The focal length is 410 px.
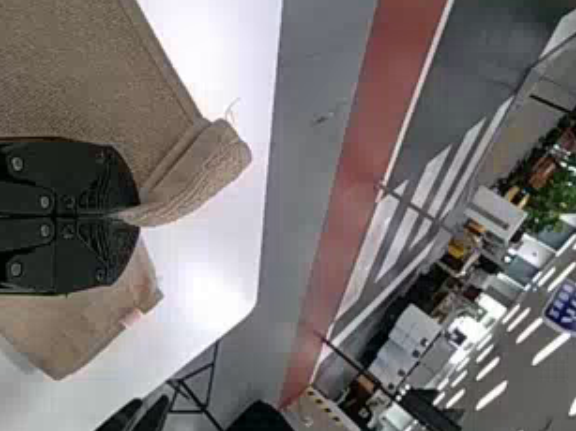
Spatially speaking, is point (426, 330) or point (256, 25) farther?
point (426, 330)

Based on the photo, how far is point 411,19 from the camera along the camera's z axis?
247.2cm

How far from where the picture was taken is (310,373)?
6.387 m

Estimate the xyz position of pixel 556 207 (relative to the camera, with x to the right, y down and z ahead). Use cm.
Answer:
(625.5, -19.7, 959.2)

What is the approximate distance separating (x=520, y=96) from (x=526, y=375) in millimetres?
4569

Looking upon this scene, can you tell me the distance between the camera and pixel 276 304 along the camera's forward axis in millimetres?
3566

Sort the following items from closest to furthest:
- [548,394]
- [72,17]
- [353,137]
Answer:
[72,17], [353,137], [548,394]

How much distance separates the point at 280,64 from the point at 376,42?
76.8 cm

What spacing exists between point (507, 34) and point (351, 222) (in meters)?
2.415

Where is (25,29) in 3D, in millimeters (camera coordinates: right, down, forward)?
(-189, -134, 284)

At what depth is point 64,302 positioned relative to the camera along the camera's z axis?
45.7cm

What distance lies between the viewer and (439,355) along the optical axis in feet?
30.361

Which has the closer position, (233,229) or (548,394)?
(233,229)

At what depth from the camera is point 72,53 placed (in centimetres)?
30.9

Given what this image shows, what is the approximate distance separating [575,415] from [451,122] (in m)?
3.541

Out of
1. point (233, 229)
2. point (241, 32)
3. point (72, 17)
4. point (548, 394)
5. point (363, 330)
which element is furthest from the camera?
point (363, 330)

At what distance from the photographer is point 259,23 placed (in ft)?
1.453

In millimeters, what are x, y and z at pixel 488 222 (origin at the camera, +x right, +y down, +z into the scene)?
(3541, 116, 7253)

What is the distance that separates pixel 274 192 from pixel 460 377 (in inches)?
377.03

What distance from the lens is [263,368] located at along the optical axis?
14.362ft

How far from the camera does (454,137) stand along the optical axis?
4.682 m

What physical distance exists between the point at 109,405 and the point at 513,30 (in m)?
4.769

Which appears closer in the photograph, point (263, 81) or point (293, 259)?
point (263, 81)
